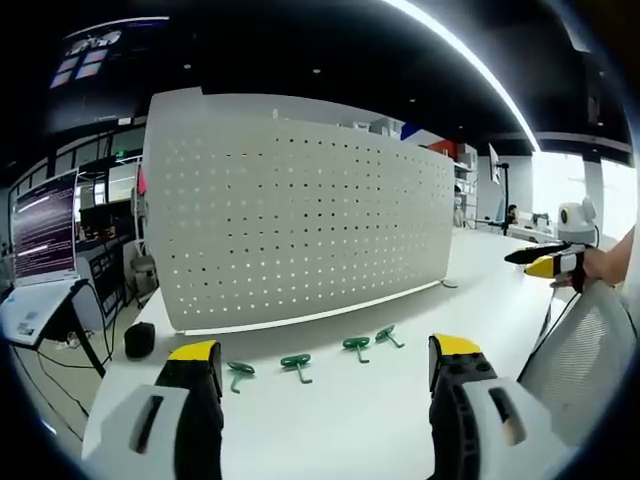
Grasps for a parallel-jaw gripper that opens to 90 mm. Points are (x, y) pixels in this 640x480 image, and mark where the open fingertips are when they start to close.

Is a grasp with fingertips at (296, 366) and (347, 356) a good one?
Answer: No

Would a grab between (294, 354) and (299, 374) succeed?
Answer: Yes

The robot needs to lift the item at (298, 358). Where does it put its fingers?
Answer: [[291, 374], [300, 354]]

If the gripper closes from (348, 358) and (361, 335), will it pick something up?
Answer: Yes

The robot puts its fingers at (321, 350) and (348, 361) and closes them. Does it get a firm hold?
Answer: No

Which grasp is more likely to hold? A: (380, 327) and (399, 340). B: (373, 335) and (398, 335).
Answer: A

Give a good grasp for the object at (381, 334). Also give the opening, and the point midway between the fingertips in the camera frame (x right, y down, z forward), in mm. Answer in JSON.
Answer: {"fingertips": [[377, 328], [393, 342]], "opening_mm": 49, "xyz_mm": [109, 161, 336]}

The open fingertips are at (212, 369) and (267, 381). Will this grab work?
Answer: No

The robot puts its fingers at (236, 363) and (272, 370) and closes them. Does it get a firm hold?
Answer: No

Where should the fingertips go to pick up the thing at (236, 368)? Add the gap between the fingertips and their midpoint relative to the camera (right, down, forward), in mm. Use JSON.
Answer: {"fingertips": [[216, 363], [269, 376]], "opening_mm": 87, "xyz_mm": [-116, 180, 246]}

